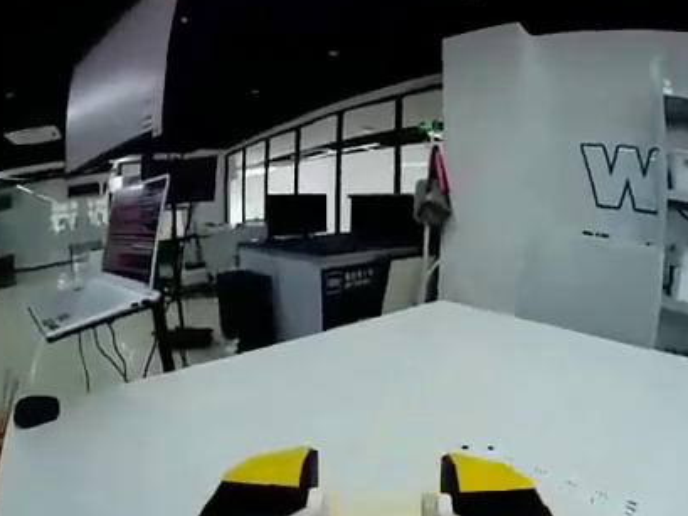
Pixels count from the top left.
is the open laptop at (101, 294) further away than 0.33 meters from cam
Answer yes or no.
yes
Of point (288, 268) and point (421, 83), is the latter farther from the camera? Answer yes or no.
yes
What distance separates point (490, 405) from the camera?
0.48 meters
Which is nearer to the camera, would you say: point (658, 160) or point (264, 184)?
point (658, 160)
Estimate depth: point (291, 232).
2.92 meters
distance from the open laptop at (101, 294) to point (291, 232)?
2.29 meters
